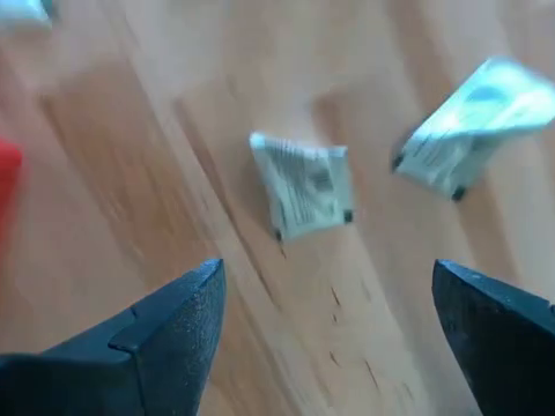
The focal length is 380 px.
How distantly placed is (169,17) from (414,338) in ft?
0.56

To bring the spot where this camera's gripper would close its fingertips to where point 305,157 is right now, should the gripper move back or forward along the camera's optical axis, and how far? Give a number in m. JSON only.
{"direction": "forward", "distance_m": 0.026}

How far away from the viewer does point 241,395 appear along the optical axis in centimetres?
17.2

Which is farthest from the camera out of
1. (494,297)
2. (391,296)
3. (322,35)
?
(391,296)

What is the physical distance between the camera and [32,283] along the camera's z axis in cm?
15.7

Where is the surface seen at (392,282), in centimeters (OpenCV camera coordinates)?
(5.2, 3.3, 16.5)

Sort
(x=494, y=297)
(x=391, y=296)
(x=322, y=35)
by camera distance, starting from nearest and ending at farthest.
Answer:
(x=494, y=297), (x=322, y=35), (x=391, y=296)

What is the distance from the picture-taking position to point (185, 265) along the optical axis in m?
0.16

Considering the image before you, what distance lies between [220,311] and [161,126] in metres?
0.08

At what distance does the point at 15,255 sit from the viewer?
0.15 meters

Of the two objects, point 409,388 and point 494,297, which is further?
point 409,388

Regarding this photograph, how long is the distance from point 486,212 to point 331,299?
0.08 meters

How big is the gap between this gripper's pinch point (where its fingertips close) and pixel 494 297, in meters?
0.04

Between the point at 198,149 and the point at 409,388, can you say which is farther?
the point at 409,388

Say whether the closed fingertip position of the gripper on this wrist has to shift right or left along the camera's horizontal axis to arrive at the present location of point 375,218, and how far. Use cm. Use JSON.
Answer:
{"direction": "right", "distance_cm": 2.5}

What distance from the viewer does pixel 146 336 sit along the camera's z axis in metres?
0.07

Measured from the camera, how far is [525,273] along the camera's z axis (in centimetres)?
16.8

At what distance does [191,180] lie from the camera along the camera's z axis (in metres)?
0.15

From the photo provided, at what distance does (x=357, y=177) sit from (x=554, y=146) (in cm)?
8.9

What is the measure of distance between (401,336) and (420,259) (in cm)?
3.8

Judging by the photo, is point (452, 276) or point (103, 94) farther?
point (103, 94)

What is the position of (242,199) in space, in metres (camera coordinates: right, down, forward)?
(-0.014, -0.004, 0.155)

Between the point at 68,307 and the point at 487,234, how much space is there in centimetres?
18.3

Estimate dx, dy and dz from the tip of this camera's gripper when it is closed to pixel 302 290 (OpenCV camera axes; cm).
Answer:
(-0.6, 1.7, 5.6)

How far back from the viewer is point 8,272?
15.6cm

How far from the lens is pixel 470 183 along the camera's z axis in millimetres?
157

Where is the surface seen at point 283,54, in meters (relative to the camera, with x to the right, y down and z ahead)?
(0.003, -0.059, 0.145)
